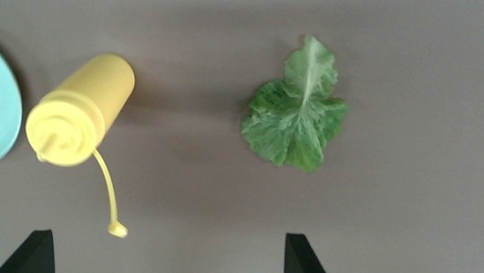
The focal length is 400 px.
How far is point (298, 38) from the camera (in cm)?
45.6
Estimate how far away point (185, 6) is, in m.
0.454
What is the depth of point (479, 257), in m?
0.544
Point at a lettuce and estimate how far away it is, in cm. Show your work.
Pixel: (297, 113)
Endpoints: (269, 161), (332, 52)
Size in pixels = sqrt((332 - 269)^2 + (161 - 52)^2) = 126 px
Actual size: about 15.6 cm
Depth = focal length * actual size / size in pixels = 400 * 15.6 / 126 = 49.5 cm
